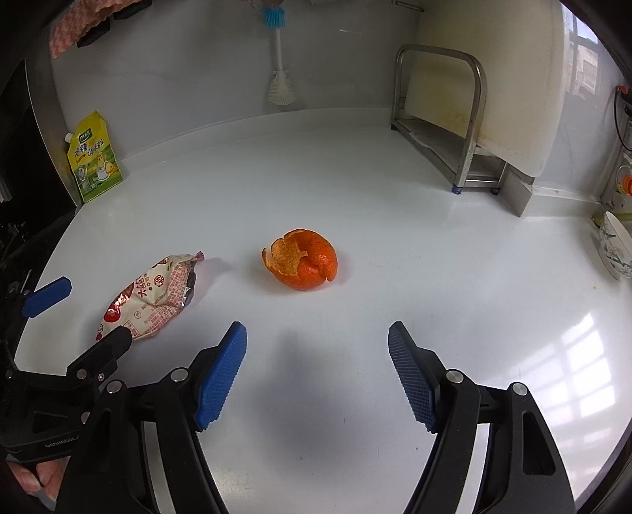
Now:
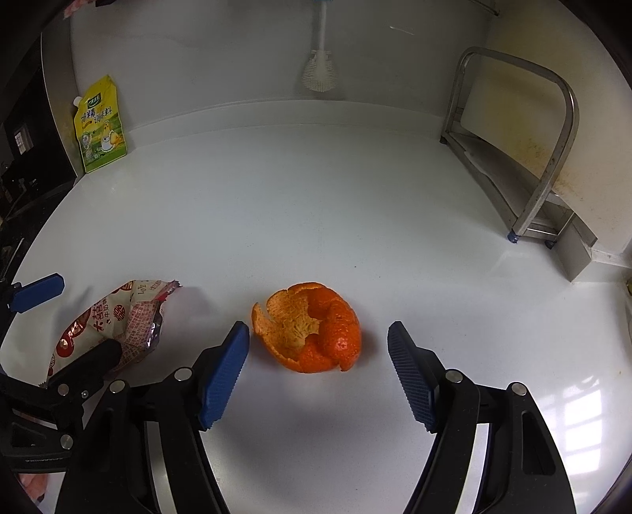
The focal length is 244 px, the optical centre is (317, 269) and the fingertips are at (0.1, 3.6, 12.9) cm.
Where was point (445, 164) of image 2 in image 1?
[395, 146]
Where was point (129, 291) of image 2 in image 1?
[166, 264]
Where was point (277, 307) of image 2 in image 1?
[278, 252]
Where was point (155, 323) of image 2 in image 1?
[188, 284]
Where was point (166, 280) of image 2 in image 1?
[193, 253]
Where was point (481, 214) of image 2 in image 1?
[428, 179]
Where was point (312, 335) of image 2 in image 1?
[303, 257]
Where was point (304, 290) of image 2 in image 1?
[294, 234]
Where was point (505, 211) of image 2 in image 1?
[446, 171]
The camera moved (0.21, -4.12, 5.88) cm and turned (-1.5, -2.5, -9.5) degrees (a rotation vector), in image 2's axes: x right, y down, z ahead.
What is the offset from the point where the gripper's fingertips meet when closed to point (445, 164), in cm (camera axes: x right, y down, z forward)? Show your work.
Same point in image 1: (395, 146)
Lens distortion: too large to triangulate
Depth ≈ 25.7 cm
Right of the camera ≈ 16.3 cm
Down from the camera ≈ -13.4 cm
From the fingertips = (right, down, depth) - fingertips = (16.3, -13.4, 25.7) - (0.1, 3.6, 12.9) = (16.2, -17.0, 12.8) cm
Between the fingers? no
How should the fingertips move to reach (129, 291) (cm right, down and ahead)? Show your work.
Same point in image 1: (166, 264)
Lens distortion: too large to triangulate
Depth ≈ 11.4 cm
Right of the camera ≈ -11.3 cm
Down from the camera ≈ 1.3 cm
From the fingertips = (right, down, depth) - fingertips = (-11.3, 1.3, 11.4) - (0.1, 3.6, 12.9) = (-11.4, -2.3, -1.5) cm
Between the fingers? no
